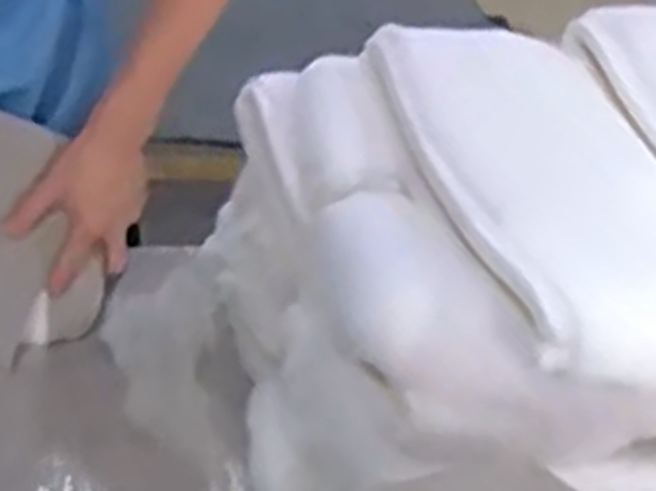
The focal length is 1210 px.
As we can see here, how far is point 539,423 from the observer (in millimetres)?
855

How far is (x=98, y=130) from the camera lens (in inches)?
41.65

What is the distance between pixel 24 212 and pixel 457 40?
0.43 metres

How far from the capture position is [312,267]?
0.98m

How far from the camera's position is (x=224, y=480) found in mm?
1043

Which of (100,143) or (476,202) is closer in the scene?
(476,202)

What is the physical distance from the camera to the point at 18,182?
3.637 feet

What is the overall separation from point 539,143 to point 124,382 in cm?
44.1

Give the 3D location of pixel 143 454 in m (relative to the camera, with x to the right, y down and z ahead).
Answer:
(-0.162, 0.184, 1.056)

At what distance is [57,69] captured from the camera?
114.1 centimetres

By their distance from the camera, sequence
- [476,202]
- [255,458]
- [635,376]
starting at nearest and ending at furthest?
[635,376]
[476,202]
[255,458]

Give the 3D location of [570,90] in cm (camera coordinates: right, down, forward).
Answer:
(20.0, -12.9, 104.2)

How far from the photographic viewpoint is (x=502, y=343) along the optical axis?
0.84 meters

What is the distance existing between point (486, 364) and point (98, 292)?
454mm

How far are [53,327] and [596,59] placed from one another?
56.3 centimetres

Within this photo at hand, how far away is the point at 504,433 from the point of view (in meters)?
0.85

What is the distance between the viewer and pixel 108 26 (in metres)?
1.12

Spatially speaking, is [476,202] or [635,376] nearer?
[635,376]

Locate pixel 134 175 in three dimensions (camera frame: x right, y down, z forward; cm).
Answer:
(-17.5, -6.4, 108.0)

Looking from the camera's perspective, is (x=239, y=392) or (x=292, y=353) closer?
(x=292, y=353)

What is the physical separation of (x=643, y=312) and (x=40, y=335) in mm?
581

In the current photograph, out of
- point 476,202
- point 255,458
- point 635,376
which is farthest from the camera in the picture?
point 255,458

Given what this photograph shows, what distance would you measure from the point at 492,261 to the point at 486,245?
0.76 inches
